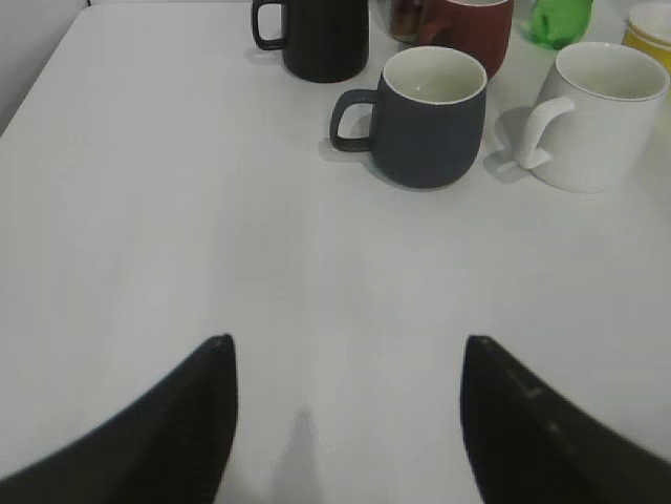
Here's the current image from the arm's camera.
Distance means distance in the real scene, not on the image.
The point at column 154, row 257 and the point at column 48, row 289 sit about 7.0 centimetres from each other.
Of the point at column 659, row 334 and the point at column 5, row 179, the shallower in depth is the point at column 659, row 334.
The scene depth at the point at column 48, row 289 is 35.0 centimetres.
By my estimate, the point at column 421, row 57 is 41.4 centimetres from the camera.
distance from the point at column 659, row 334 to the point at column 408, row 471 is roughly 18.5 centimetres
